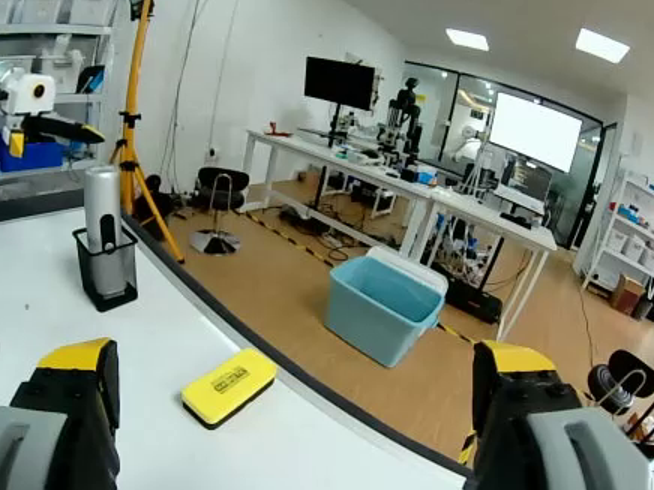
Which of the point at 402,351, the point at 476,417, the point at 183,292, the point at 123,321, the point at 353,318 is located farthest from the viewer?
the point at 353,318

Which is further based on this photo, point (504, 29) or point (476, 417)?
point (504, 29)

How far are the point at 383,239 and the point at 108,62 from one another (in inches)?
104.64

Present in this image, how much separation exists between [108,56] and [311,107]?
2.761 m

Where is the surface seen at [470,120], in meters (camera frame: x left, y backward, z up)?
(-2.646, -4.982, 2.154)

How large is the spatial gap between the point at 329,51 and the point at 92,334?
417.5 centimetres

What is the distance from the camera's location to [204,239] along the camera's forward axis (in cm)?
215.6

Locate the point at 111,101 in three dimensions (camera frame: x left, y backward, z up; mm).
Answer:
(1654, -1836, 1082)

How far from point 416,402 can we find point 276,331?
2.515 ft

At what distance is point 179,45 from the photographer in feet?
6.738

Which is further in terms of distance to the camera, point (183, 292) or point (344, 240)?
point (344, 240)

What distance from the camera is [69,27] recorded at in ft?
3.083

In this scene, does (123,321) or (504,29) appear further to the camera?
(504,29)

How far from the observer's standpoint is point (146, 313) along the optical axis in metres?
0.387

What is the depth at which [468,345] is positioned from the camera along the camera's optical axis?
1734mm

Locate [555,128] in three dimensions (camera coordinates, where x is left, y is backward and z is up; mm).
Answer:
(-1447, -1485, 660)

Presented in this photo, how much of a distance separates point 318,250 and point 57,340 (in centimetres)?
220.3

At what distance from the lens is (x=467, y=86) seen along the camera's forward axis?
188.67 inches

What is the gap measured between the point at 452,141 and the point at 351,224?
336.0 centimetres

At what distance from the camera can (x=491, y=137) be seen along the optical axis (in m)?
1.806

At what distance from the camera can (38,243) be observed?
412 millimetres

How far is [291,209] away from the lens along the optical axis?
3089 millimetres

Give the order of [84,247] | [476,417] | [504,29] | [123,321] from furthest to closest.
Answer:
[504,29] → [123,321] → [84,247] → [476,417]
